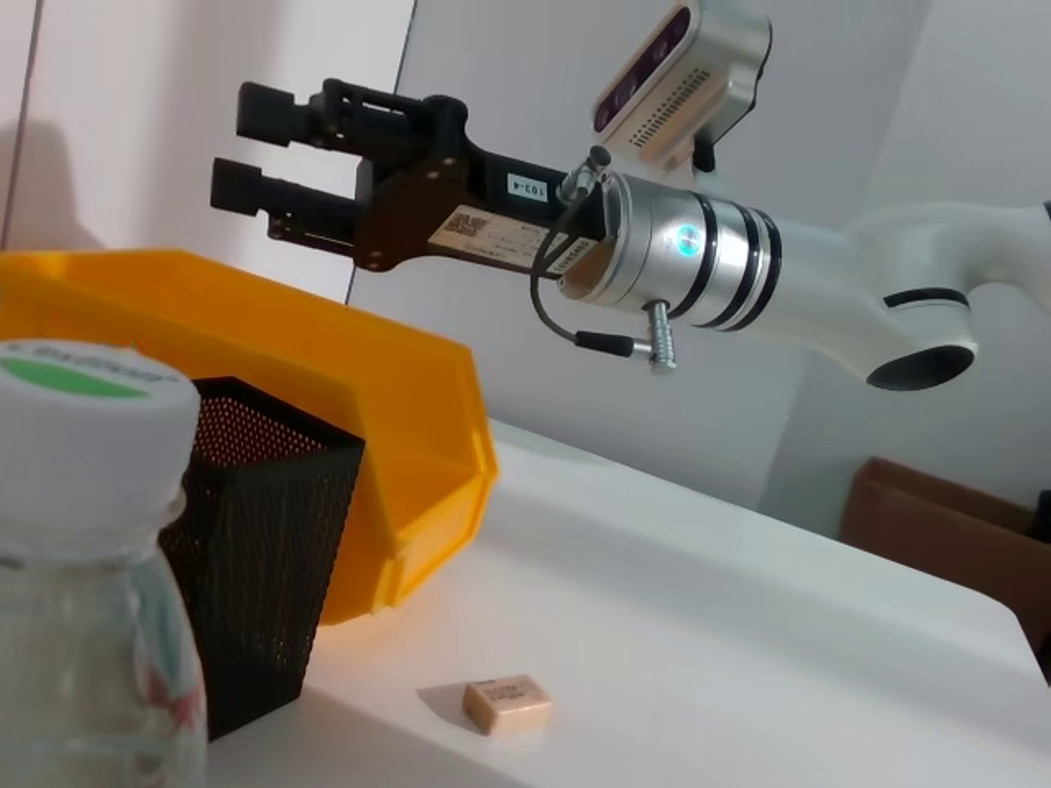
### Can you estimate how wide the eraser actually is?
23 mm

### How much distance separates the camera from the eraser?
407 mm

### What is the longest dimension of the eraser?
34 mm

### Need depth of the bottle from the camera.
146 mm

